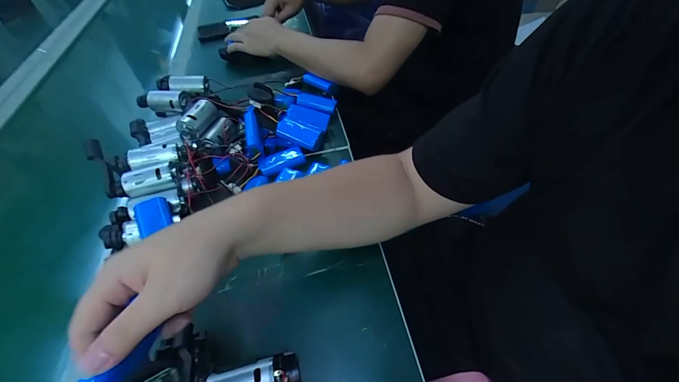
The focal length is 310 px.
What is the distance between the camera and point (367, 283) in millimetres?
343

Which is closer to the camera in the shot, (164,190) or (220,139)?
(164,190)

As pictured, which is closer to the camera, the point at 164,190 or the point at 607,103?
the point at 607,103

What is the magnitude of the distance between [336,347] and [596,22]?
0.334 m

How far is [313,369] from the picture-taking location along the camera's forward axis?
0.296 m

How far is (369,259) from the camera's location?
1.180 feet

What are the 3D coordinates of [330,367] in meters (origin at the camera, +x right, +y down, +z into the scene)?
(-0.009, 0.171, 0.297)

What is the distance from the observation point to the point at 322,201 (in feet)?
1.028

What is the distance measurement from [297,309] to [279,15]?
66.6 cm

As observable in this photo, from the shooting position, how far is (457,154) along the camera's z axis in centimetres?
29.5

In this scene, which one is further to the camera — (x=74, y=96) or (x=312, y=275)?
(x=74, y=96)

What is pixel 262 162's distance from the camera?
0.452 m

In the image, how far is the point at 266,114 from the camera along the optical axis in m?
0.480

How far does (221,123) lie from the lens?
46.5cm

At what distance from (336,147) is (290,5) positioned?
417 mm

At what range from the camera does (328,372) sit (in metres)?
0.294

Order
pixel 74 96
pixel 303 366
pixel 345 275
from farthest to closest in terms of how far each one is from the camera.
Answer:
pixel 74 96
pixel 345 275
pixel 303 366

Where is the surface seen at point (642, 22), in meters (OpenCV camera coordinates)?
(0.180, -0.100, 0.183)

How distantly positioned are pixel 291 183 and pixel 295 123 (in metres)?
0.212

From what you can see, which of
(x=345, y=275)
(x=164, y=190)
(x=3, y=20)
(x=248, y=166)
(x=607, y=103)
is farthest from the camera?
(x=3, y=20)

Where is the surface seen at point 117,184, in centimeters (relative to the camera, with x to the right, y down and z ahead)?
(-28.0, -0.8, 38.7)

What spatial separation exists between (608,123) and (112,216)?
48.9cm

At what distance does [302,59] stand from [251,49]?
13.4 cm
